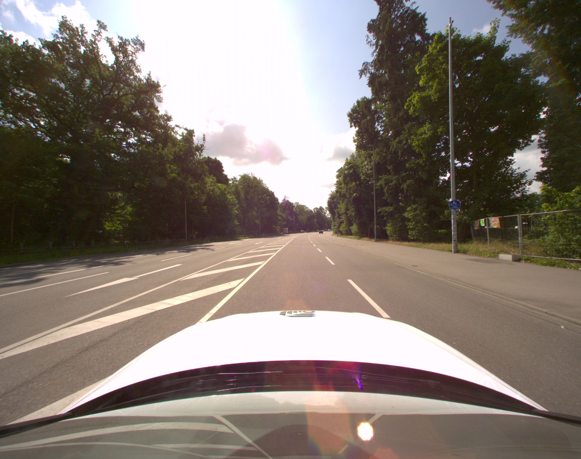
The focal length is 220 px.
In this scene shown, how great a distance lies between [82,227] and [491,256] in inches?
1222

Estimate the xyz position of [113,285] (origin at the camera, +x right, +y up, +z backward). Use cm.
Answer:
(-504, -157, -605)

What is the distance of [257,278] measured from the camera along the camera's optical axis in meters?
6.89

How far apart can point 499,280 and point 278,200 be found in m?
72.8

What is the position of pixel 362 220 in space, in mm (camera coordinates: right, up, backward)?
(10477, 1226, -33778)

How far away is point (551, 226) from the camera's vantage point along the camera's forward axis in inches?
347

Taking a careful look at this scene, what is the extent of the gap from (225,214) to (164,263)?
106 ft

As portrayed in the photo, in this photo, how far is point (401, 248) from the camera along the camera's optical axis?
16647 mm

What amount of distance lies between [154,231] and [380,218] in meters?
33.7

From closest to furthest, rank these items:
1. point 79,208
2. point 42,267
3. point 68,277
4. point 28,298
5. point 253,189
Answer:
1. point 28,298
2. point 68,277
3. point 42,267
4. point 79,208
5. point 253,189

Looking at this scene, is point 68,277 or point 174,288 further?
point 68,277

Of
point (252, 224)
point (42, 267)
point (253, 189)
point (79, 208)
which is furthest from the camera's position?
point (253, 189)

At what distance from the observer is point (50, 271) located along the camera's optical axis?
8501 mm

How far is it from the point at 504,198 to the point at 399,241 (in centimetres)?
857

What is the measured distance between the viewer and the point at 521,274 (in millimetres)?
7003

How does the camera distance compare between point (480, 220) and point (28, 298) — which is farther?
point (480, 220)

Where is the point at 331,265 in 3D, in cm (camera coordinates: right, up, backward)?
(157, -159, -933)

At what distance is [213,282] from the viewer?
6.35 m

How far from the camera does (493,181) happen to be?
15.9m

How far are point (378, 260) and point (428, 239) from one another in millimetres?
11658

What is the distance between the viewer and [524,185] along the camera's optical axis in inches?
632

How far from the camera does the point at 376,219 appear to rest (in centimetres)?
3056

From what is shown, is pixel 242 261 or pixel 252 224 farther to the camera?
pixel 252 224
